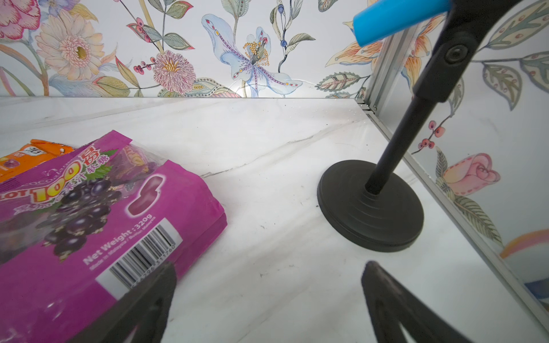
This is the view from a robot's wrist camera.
Is the microphone stand at (371, 211) within a radius of 42 cm around the gripper fingertips? Answer yes or no.
=> yes
